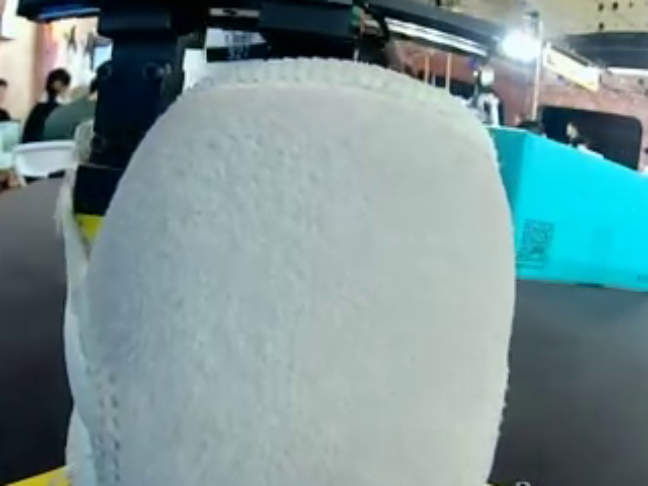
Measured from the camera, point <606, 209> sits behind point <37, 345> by 20.9 centimeters.
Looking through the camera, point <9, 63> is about 293.8 centimeters away.
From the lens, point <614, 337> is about 29.4 centimeters away.
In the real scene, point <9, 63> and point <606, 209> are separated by 438.9 centimeters, point to point.
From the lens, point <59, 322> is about 21.1 centimeters away.
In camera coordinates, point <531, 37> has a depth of 505.6 centimeters.
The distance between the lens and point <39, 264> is 29.3 centimeters.
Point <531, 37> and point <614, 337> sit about 629.5 centimeters from each other.
